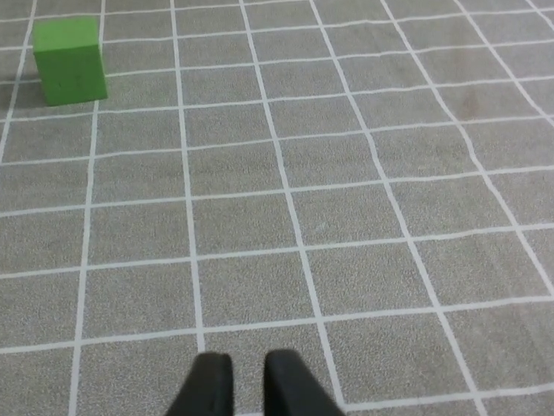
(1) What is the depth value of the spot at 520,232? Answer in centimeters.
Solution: It's roughly 31.3 cm from the lens.
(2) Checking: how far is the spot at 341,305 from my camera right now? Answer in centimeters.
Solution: Approximately 27.7 cm.
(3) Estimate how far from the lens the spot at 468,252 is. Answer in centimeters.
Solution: Looks like 30.3 cm.
